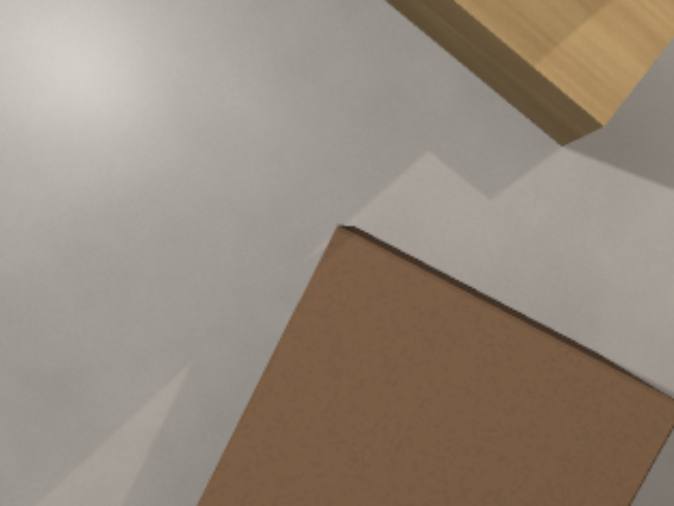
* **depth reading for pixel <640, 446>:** 5.9 inches
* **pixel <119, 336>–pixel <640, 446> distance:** 5.7 inches
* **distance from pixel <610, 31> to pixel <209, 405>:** 5.6 inches
